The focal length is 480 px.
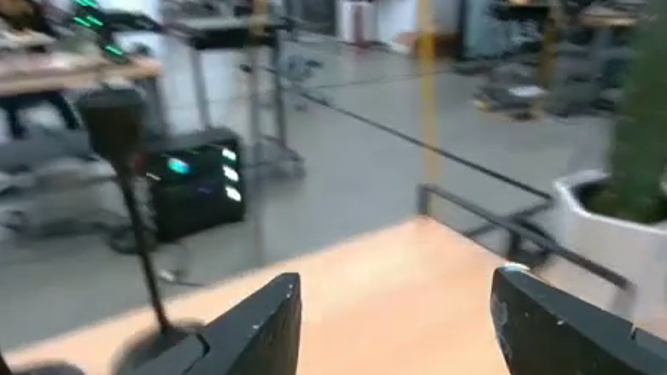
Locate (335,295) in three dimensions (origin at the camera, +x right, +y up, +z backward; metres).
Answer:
(0.002, -0.080, -0.352)

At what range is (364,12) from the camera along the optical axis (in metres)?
6.10

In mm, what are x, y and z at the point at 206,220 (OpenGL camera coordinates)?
(-669, -177, -2531)

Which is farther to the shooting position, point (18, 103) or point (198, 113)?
point (198, 113)

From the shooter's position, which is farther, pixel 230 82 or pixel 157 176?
pixel 230 82

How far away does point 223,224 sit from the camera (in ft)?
8.50

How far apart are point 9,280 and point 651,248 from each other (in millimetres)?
2482

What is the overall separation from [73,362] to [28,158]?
231.9 cm

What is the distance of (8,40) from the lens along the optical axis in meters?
2.27

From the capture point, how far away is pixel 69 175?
2680 millimetres

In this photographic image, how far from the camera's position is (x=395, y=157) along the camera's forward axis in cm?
348.9

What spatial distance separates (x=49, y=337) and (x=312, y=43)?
5036 millimetres

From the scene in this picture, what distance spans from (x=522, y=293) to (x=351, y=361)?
22.0 cm

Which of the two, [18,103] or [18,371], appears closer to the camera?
[18,371]

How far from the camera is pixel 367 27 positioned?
20.226 feet

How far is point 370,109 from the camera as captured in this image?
15.283 ft

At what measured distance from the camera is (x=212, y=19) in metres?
2.80

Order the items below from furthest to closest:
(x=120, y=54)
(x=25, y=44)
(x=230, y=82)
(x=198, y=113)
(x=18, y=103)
1. (x=230, y=82)
2. (x=198, y=113)
3. (x=18, y=103)
4. (x=120, y=54)
5. (x=25, y=44)

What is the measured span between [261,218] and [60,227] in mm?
1061

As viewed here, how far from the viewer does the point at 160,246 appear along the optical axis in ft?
7.84

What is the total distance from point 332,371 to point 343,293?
0.257 ft

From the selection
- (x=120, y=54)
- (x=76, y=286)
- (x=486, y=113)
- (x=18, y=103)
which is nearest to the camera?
(x=76, y=286)

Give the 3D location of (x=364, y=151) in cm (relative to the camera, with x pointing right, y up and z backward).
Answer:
(24.1, 26.8, -360.1)
